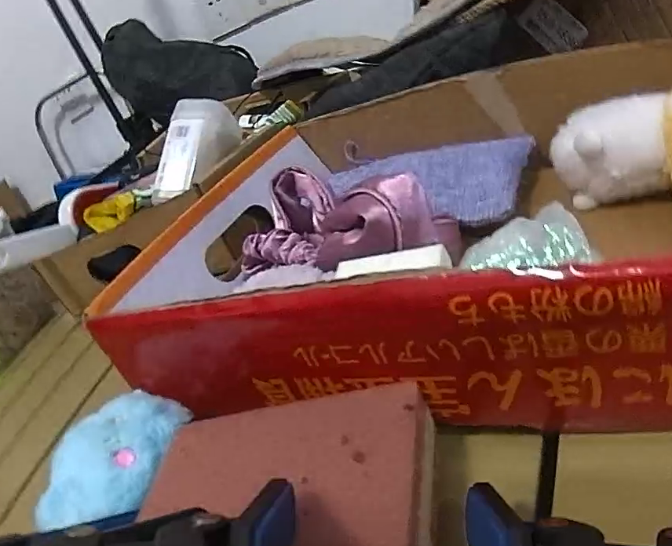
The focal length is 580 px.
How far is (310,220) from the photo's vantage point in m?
0.31

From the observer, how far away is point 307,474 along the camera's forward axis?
0.500 ft

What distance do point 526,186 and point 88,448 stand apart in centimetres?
27.0

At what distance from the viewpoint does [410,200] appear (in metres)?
0.26

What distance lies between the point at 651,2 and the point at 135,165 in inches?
21.36

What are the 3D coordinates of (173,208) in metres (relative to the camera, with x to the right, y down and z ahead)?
(-0.114, -0.047, 0.400)

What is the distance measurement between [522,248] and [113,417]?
0.566 feet

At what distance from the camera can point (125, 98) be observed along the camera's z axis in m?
0.81

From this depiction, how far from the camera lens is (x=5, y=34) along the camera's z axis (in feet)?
3.53

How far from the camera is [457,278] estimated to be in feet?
0.51

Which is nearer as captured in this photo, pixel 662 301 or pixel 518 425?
pixel 662 301

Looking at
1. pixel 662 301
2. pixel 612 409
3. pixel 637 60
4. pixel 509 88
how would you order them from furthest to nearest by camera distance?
1. pixel 509 88
2. pixel 637 60
3. pixel 612 409
4. pixel 662 301

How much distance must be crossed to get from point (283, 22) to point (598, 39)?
2.013 ft

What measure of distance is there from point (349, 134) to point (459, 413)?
0.835ft

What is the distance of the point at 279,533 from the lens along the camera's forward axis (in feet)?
0.37

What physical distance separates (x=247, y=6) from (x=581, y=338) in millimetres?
932

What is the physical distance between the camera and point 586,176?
0.27 meters

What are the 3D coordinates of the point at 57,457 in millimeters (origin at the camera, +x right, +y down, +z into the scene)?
(-127, 78, 232)

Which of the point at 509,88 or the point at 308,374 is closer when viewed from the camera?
the point at 308,374

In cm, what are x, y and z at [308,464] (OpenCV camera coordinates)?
(-0.8, 5.3, 15.5)

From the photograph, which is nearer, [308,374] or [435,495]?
[435,495]

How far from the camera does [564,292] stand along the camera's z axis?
13.9 cm

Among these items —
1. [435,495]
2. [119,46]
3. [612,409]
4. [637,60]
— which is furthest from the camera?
[119,46]
